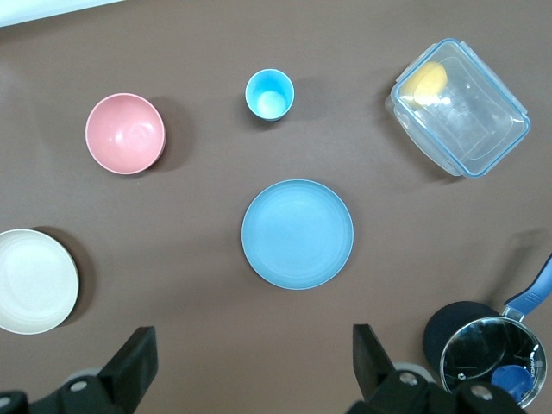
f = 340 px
What distance separates the blue plate at (297,223) from the camera (centimeters)? Digits only.
60.9
how wide the pink plate at (125,128) is (centimeters)? Digits only.
12.6
Width of the blue plate at (297,223) greater than 10 cm? Write 1 for yes and 0 for no.
1
